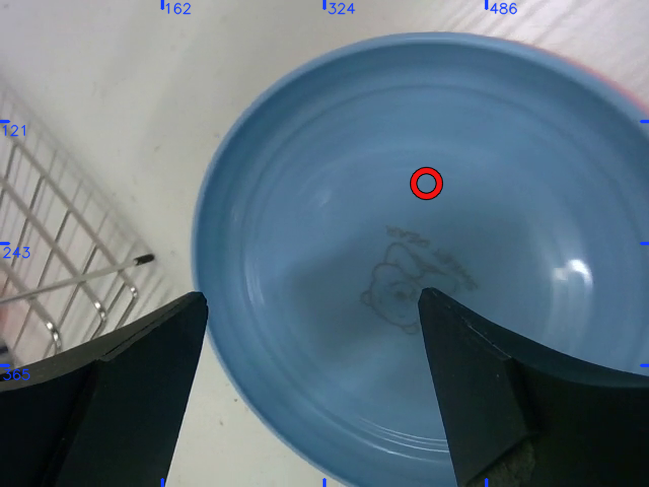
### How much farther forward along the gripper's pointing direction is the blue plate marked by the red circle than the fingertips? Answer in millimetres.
39 mm

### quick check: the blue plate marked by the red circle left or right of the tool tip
right

